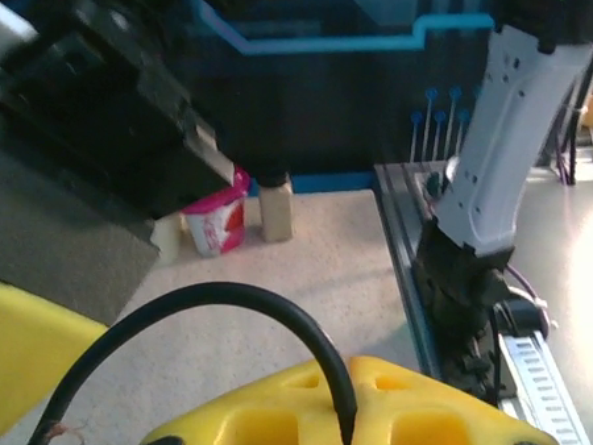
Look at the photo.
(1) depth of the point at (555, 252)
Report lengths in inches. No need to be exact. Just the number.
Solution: 26
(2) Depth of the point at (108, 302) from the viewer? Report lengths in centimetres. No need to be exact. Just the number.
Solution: 14
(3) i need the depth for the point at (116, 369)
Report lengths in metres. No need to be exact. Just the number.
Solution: 0.56
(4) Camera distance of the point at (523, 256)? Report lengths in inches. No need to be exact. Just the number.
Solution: 26
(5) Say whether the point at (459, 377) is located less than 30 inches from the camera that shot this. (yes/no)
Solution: Yes.
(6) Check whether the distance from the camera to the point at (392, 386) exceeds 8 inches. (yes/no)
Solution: No.
